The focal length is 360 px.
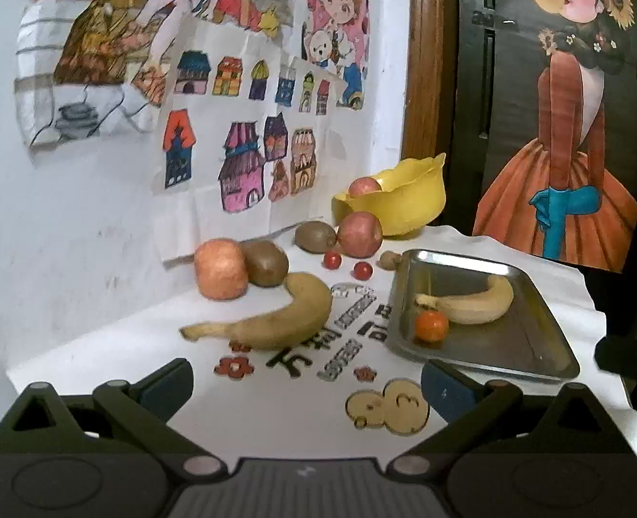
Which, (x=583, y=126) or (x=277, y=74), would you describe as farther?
(x=583, y=126)

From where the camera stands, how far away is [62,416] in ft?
0.204

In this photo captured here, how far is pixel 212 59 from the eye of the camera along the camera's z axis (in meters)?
0.334

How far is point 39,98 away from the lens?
0.623 ft

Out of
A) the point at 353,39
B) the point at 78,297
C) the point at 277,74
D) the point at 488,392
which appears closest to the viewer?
the point at 488,392

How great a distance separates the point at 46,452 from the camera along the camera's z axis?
0.159 ft

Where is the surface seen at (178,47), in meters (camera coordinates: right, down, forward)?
(-0.137, -0.213, 0.292)

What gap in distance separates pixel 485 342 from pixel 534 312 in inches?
4.98

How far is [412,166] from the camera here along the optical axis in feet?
2.329

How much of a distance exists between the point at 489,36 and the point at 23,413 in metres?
1.136

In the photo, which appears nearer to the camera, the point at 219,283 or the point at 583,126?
the point at 219,283

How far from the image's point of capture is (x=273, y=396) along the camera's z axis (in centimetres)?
24.8

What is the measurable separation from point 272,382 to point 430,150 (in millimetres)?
661

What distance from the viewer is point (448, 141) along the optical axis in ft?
2.942

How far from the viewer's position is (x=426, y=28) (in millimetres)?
658

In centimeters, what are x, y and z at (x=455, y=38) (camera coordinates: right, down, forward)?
(38.0, -60.8, 79.3)

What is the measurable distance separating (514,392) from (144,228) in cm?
33.8

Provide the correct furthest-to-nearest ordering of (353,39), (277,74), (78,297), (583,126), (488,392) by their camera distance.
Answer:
(583,126)
(353,39)
(277,74)
(78,297)
(488,392)

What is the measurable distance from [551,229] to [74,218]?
113.2cm

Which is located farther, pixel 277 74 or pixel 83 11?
pixel 277 74

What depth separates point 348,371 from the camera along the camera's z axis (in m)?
0.284

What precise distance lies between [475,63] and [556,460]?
1049mm

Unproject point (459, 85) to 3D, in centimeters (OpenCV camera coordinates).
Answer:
(39.6, -48.6, 85.7)
